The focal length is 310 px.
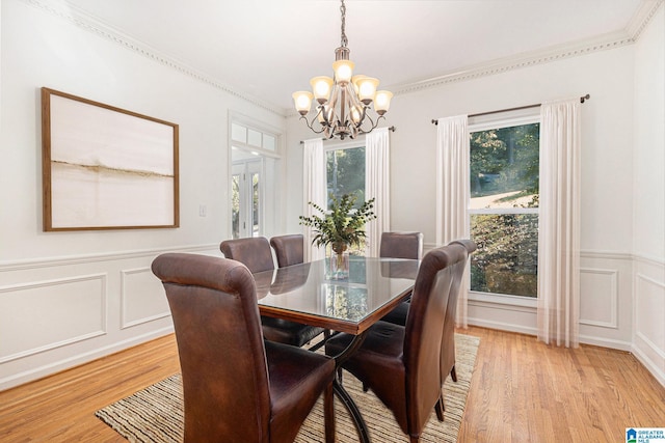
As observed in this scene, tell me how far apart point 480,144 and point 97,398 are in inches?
160

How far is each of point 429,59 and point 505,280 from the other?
8.16 ft

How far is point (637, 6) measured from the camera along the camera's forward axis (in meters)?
2.44

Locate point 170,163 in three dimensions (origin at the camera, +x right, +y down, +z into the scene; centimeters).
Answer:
(-164, -59, 320)

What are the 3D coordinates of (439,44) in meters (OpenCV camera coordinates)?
(1.00, -1.67, 2.96)

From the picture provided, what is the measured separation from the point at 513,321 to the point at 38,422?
391 centimetres

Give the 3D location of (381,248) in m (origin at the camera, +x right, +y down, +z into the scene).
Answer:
(0.52, 0.28, 3.31)

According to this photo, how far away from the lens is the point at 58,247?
243 cm

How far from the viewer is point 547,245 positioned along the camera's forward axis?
3023 mm

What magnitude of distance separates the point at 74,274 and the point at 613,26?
496 cm

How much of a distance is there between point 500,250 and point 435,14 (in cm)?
240

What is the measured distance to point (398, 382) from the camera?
149 cm

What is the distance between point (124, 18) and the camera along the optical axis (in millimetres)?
2576

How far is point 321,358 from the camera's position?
151 centimetres

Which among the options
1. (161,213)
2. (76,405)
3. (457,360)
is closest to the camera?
(76,405)

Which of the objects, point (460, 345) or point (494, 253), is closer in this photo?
point (460, 345)

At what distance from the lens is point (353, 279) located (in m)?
2.12

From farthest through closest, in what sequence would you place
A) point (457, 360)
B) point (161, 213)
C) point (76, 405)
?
point (161, 213) → point (457, 360) → point (76, 405)

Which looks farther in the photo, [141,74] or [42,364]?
[141,74]

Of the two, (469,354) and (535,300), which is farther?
(535,300)

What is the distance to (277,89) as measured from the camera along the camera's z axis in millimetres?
4023

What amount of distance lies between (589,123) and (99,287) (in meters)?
4.62

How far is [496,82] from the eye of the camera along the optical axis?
334 cm
